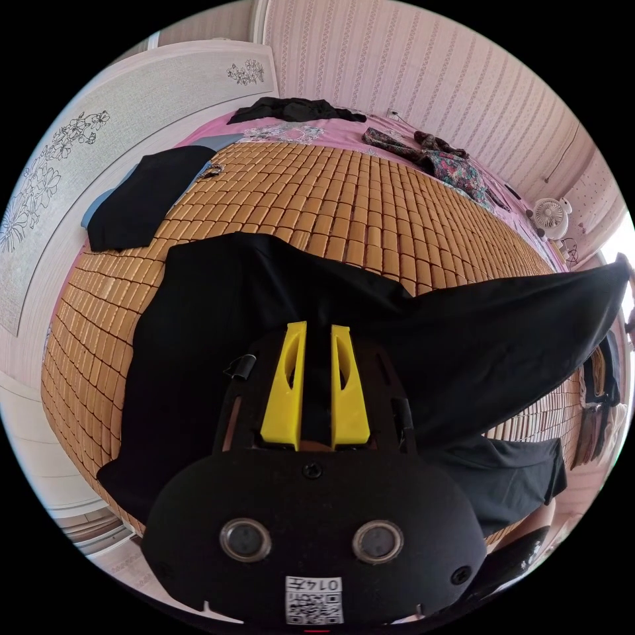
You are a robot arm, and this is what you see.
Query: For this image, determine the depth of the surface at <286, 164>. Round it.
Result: approximately 38cm
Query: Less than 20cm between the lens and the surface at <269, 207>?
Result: nope
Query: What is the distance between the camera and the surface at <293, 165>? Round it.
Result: approximately 38cm
